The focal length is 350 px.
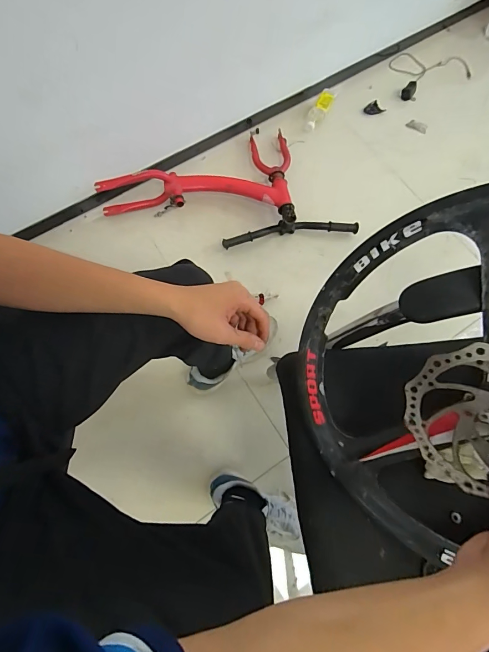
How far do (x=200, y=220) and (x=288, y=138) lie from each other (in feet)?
1.466

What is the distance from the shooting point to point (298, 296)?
1.025 metres

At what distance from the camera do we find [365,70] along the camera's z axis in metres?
1.308

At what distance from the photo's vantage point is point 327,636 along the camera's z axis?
0.807ft

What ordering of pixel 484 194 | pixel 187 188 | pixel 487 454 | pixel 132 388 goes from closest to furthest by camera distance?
pixel 484 194
pixel 487 454
pixel 132 388
pixel 187 188

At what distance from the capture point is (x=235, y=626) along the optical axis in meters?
0.255

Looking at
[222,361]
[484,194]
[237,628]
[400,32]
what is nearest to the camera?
[237,628]

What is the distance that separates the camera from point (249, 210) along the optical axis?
3.636 feet

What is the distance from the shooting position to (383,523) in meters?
0.456

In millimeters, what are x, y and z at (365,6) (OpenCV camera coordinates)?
(363, -985, 1074)

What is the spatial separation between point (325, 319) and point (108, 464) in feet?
1.956

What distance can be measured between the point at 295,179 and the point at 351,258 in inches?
37.98

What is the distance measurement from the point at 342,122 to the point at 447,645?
1.377m

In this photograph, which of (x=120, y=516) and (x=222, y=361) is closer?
(x=120, y=516)

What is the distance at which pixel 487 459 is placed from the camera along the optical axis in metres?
0.363

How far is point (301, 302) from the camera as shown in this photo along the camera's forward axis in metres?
1.017

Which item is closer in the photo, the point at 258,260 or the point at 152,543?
the point at 152,543

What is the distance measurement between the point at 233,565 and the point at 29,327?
1.222 ft

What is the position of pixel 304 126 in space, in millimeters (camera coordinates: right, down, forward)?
(196, -696, 1213)

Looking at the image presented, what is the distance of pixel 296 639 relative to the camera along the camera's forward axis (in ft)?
0.796

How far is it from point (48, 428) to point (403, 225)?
47.2 cm

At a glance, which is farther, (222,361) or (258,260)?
(258,260)

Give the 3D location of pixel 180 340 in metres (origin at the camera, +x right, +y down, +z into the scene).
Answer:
(-0.099, 0.020, 0.514)
